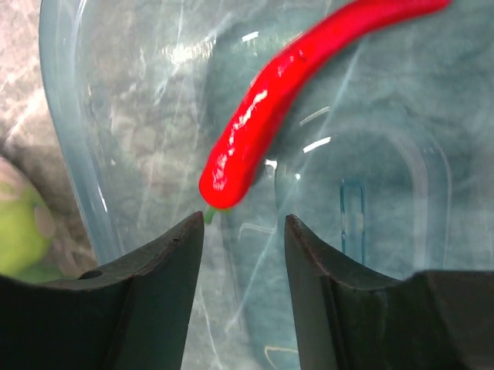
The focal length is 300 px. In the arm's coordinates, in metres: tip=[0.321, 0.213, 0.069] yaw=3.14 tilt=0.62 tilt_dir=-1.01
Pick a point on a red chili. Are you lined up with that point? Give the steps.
Red chili: pixel (269, 100)
Spot straight below the gripper: (276, 182)
Gap right in the picture ≈ 0.005 m (as if seen from straight overhead; perspective puts the point's pixel left of the landing spot)
Gap up in the picture ≈ 0.055 m
Picture right, in the arm's axes = (cos(yaw), sin(yaw)) = (cos(3.14), sin(3.14)) = (-1.000, 0.002)
Picture up, in the arm's axes = (-sin(yaw), cos(yaw)) = (-0.002, -1.000)
Move = gap right * picture right + gap up * picture up = 0.005 * (-1.000, 0.002) + 0.055 * (-0.002, -1.000) = (-0.005, -0.055) m
New position = tip + move = (0.321, 0.213) + (-0.005, -0.055) = (0.316, 0.158) m
Distance to move = sqrt((-0.005)^2 + (-0.055)^2) = 0.055 m
Lined up (within 0.02 m)? 0.055 >= 0.02, so no
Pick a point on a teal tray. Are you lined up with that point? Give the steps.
Teal tray: pixel (77, 154)
Spot straight below the gripper: (276, 182)
Gap right in the picture ≈ -0.174 m
Gap up in the picture ≈ 0.004 m
Picture right, in the arm's axes = (cos(yaw), sin(yaw)) = (cos(3.14), sin(3.14)) = (-1.000, 0.002)
Picture up, in the arm's axes = (-sin(yaw), cos(yaw)) = (-0.002, -1.000)
Move = gap right * picture right + gap up * picture up = -0.174 * (-1.000, 0.002) + 0.004 * (-0.002, -1.000) = (0.174, -0.004) m
New position = tip + move = (0.321, 0.213) + (0.174, -0.004) = (0.495, 0.209) m
Distance to move = sqrt(0.174^2 + (-0.004)^2) = 0.174 m
Lined up (within 0.02 m)? 0.174 >= 0.02, so no
